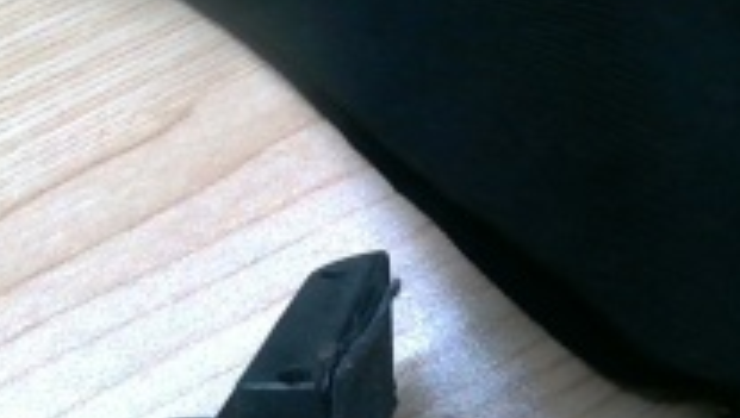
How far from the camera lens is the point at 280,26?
0.147m

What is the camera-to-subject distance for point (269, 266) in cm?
12.4

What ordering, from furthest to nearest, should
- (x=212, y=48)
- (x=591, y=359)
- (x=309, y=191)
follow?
(x=212, y=48), (x=309, y=191), (x=591, y=359)

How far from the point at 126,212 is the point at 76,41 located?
0.042 m

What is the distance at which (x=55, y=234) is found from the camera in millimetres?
134

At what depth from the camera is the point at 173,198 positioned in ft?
0.441

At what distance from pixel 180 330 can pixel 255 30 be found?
0.199ft

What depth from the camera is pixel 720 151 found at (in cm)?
7.3

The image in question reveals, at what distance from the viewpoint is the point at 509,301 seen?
0.115m

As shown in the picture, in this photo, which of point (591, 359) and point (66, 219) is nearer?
point (591, 359)

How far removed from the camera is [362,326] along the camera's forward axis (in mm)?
84

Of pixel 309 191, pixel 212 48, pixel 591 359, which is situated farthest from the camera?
pixel 212 48

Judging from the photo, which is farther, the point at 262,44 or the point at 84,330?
the point at 262,44

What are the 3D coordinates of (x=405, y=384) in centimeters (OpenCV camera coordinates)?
(0.5, 2.5, 11.0)

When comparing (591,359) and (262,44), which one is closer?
(591,359)

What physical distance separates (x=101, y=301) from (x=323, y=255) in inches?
1.36

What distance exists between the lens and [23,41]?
6.29 inches

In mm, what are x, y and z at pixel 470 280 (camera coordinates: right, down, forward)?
(16, 11, 118)

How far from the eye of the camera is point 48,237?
13.4cm

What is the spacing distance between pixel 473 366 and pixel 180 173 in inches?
2.38

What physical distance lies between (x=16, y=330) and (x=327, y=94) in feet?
0.202

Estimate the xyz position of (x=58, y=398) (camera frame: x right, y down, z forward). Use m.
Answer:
(-0.044, 0.028, 0.118)

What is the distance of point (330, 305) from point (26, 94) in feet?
0.306
